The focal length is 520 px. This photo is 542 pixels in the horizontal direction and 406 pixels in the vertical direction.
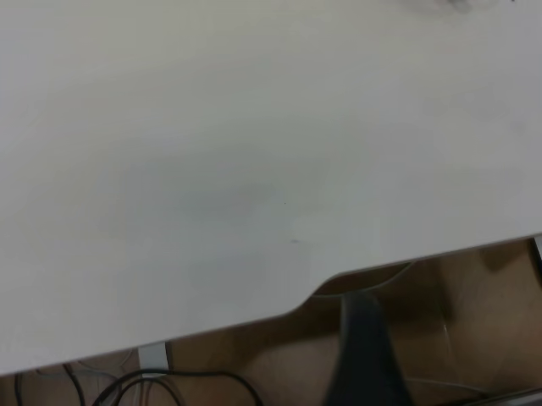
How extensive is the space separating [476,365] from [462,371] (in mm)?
38

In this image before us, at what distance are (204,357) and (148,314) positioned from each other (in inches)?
34.36

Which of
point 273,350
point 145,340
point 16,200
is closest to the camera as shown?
point 145,340

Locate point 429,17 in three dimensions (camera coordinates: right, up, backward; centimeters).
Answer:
(15.9, 20.1, -54.6)

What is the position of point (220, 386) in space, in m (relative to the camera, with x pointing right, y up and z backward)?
(-0.136, -0.431, -1.262)

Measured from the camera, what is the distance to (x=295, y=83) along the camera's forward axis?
523 millimetres

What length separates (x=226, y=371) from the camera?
1272mm

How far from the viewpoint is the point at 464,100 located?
518mm

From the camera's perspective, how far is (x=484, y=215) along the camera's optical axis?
0.48 meters

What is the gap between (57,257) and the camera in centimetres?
46.8

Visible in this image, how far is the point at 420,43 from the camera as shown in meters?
0.54

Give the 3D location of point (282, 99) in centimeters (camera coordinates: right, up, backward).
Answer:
(0.6, 11.0, -51.7)

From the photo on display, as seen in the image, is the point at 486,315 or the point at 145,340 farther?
the point at 486,315

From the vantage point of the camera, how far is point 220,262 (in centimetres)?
46.8

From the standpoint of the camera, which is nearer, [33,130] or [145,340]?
[145,340]

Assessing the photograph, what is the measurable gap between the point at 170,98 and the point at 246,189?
123 millimetres

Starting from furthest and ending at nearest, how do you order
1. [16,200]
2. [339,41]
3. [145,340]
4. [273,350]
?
1. [273,350]
2. [339,41]
3. [16,200]
4. [145,340]

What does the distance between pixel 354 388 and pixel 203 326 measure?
38.0cm

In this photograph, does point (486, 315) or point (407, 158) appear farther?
point (486, 315)

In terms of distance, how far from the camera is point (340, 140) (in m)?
0.50

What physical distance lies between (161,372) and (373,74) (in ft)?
3.25

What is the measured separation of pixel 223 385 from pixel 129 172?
898 millimetres

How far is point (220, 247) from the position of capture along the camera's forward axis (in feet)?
1.55
